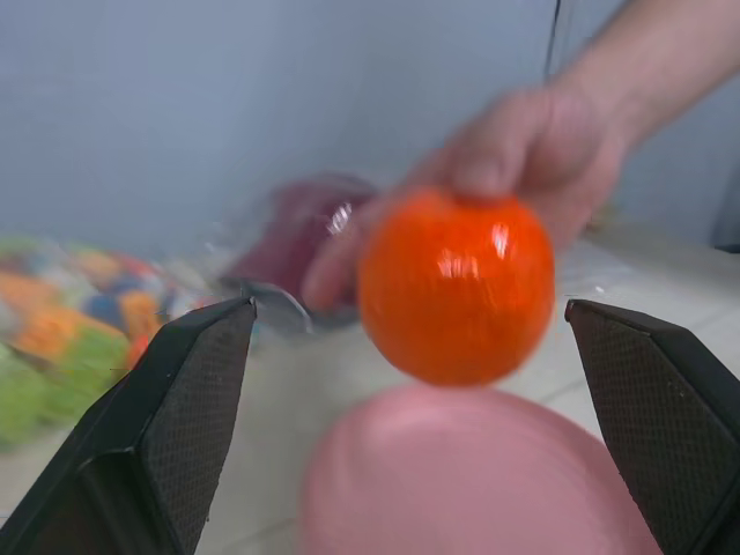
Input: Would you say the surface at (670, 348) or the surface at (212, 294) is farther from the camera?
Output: The surface at (212, 294)
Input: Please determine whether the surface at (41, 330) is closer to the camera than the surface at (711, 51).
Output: No
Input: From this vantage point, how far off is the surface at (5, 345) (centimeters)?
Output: Around 28.8 cm
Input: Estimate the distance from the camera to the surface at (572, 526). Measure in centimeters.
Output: Around 25.0 cm
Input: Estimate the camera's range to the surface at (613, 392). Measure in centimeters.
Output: Around 8.7 cm
